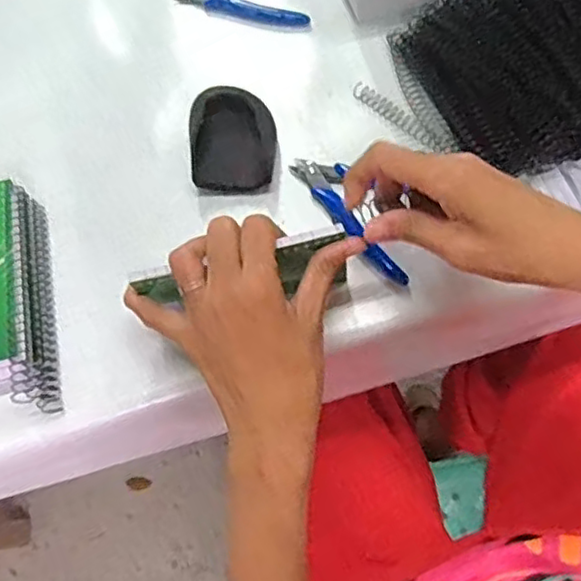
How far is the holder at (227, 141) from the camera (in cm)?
51.1
